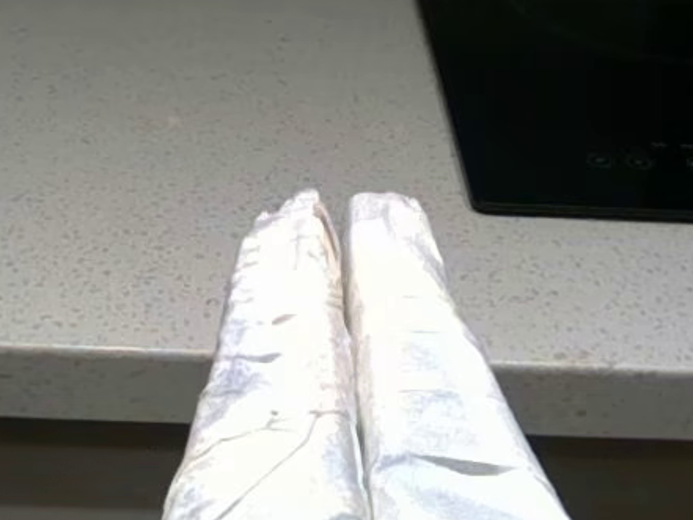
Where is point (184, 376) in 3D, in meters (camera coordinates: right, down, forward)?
(-0.064, 0.045, 0.394)

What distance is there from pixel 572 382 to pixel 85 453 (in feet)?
0.68

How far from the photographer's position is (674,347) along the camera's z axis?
1.401 feet

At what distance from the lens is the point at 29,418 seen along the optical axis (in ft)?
1.40

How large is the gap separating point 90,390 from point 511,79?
12.67 inches

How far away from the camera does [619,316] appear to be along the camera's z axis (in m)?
0.44

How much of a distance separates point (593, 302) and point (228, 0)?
0.34 m

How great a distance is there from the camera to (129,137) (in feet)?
1.68

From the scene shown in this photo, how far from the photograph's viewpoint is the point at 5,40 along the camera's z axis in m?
0.59

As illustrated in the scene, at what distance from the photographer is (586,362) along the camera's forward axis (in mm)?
414

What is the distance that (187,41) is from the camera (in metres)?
0.61

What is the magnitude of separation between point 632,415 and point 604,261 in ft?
0.25

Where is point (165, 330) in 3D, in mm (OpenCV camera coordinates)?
(-72, 28, 398)

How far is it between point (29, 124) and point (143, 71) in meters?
0.09

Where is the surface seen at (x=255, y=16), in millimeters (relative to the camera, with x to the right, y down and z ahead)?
(-59, -153, 648)

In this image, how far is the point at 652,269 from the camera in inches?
18.45

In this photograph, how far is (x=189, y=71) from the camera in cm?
58.0
